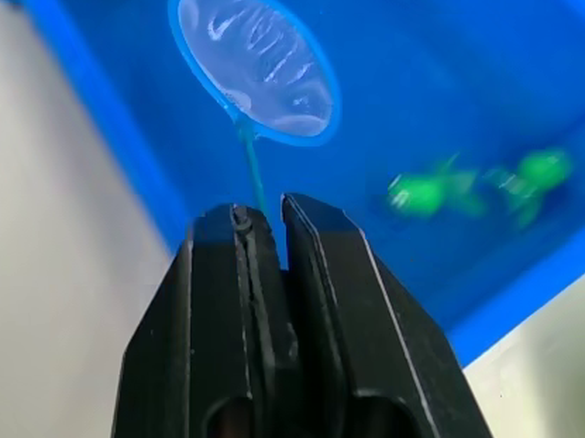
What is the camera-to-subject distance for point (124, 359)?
62mm

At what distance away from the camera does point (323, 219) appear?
0.078m

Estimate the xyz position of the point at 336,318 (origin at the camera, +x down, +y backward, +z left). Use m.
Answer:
(0.011, -0.064, -0.005)

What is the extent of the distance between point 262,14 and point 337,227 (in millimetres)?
166

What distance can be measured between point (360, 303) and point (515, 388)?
0.187 meters

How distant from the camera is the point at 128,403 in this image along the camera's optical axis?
59mm

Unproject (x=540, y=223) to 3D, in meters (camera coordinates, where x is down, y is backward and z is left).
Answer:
(0.001, -0.235, -0.100)

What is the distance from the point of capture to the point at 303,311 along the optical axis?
7.0cm

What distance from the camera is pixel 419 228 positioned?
0.227 m

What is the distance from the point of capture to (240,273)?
0.226ft

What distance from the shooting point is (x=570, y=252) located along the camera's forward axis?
18.4 cm

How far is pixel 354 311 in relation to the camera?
0.065m

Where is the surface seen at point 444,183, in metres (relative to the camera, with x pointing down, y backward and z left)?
(-0.015, -0.232, -0.061)

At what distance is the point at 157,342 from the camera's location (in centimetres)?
6.3

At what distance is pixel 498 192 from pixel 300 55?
10.1cm

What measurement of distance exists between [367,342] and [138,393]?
25 mm

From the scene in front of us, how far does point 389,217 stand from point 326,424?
16.5 cm
